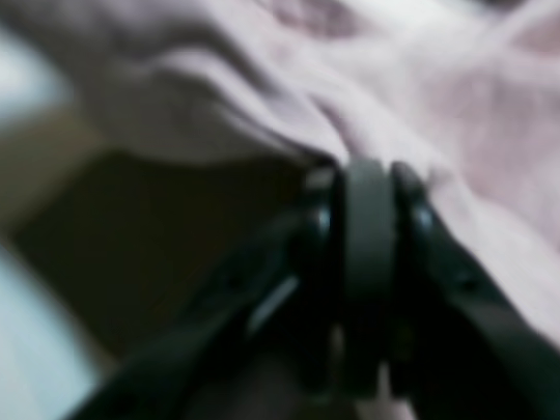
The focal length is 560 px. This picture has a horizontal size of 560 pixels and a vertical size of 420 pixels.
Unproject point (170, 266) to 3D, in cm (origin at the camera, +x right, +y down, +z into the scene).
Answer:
(-3.3, 1.7, 17.8)

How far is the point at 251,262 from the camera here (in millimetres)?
92

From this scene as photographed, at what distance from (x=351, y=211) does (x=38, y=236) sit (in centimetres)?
10.4

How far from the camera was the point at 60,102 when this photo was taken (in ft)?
0.615

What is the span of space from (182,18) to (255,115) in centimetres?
2.8

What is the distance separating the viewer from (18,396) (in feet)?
0.496

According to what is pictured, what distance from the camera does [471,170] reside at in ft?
0.710

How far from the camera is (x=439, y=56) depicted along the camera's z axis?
0.223 meters

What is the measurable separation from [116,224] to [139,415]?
121 millimetres

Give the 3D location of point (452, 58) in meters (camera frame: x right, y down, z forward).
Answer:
(0.070, -0.061, 0.224)

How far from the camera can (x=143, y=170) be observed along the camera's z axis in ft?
0.614

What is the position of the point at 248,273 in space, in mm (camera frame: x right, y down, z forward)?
(-5, 10, 88)

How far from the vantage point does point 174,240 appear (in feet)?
0.595

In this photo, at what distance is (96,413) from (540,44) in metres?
0.249

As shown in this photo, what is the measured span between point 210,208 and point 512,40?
0.497 ft

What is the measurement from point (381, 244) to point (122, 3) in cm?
8.3

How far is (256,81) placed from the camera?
0.446 ft

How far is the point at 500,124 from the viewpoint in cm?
22.3
